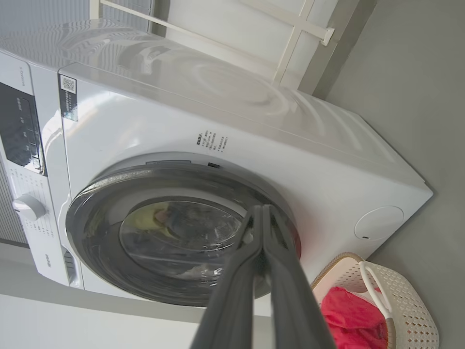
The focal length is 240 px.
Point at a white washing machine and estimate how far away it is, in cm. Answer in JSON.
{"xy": [152, 139], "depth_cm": 36.2}
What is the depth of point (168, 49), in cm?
55.2
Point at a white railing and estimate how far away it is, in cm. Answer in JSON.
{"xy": [295, 20], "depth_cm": 94.9}
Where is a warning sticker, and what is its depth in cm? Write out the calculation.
Position in the image: (210, 139)
Edge pixels: (198, 135), (225, 146)
Size in the image = √((225 - 198)² + (146 - 135)²) = 29 px
Real size ≈ 4.5 cm
Distance from the camera = focal length · real size / size in the image = 240 · 4.5 / 29 = 37.2 cm
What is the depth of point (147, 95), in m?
0.34
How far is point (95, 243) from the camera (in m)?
0.47
